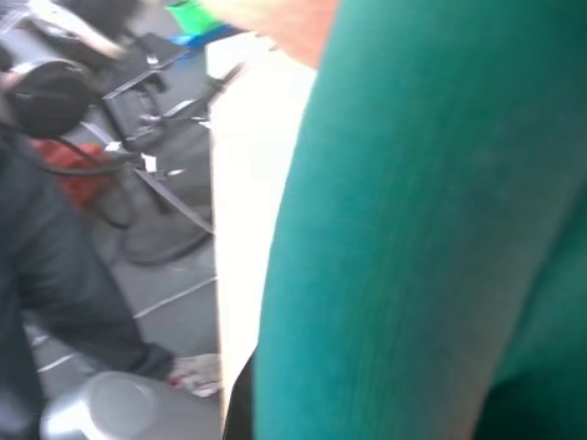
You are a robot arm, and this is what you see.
| camera depth of the surface at (457, 392) | 2 inches |
| closest to lens, the surface at (363, 158) or the surface at (80, 78) | the surface at (363, 158) |
| distance camera to the surface at (413, 139) | 2 inches |
| estimated depth of the surface at (142, 354) | 45 inches |
| the surface at (133, 357) or the surface at (105, 395) farther away | the surface at (133, 357) |
| point-to-point distance the surface at (133, 357)–the surface at (363, 158) | 46 inches |
